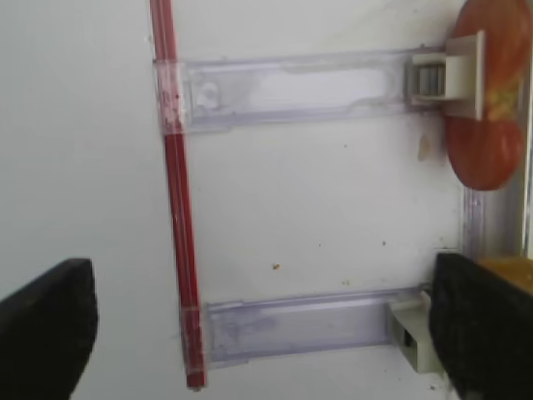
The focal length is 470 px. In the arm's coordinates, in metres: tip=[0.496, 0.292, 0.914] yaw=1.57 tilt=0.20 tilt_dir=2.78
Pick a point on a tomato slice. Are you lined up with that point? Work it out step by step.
Tomato slice: pixel (487, 148)
Going straight down, the gripper lands at: (242, 181)
Offset right in the picture: about 0.108 m
Offset up in the picture: about 0.022 m
Picture right, in the arm's axes = (cos(yaw), sin(yaw)) = (cos(1.57), sin(1.57)) = (0.001, 1.000)
Picture up, in the arm's axes = (-sin(yaw), cos(yaw)) = (-1.000, 0.001)
Move = offset right * picture right + offset up * picture up = 0.108 * (0.001, 1.000) + 0.022 * (-1.000, 0.001) = (-0.022, 0.108) m
New position = tip + move = (0.496, 0.292) + (-0.022, 0.108) = (0.474, 0.400) m
Length of the move = sqrt((-0.022)^2 + 0.108^2) = 0.110 m
Lined up (within 0.02 m)? 0.110 >= 0.02, so no
